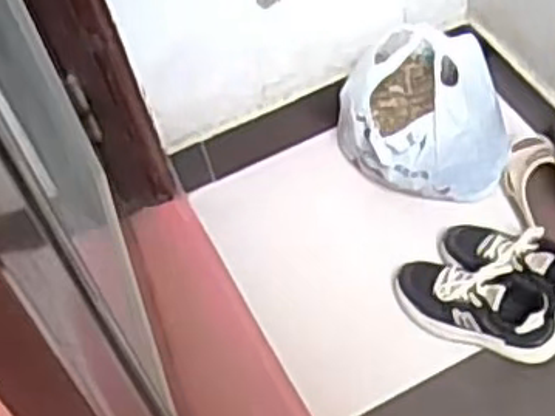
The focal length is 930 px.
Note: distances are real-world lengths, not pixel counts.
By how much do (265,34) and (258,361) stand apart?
1.907ft

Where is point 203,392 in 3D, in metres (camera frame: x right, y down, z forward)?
(-0.127, 0.317, 1.623)

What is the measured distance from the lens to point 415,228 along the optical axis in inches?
69.86

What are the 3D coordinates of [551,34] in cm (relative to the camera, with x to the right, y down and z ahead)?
(47.7, -30.3, 158.6)

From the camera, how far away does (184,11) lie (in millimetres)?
1579

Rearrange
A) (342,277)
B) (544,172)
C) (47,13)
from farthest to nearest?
1. (342,277)
2. (544,172)
3. (47,13)

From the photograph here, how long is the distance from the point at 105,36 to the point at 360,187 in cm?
57.1

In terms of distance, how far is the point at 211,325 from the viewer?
1.657 metres

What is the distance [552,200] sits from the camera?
1.627 m

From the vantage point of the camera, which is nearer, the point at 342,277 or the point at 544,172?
the point at 544,172

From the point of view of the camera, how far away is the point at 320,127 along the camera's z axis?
1872mm

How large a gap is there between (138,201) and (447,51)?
64.4 cm

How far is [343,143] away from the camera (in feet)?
5.917

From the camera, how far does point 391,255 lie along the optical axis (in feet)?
5.859

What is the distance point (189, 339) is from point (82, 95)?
18.09 inches

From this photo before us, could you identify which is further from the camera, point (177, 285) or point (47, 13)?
point (177, 285)

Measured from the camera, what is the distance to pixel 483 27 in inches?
70.29

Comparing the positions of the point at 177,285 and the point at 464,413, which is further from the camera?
the point at 177,285

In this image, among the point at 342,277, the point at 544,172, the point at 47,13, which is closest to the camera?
the point at 47,13

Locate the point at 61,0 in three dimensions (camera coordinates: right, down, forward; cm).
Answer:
(-33.2, -32.0, 145.9)

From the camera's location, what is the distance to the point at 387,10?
5.789 feet

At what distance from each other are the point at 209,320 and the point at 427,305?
391mm

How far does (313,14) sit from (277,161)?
0.322 meters
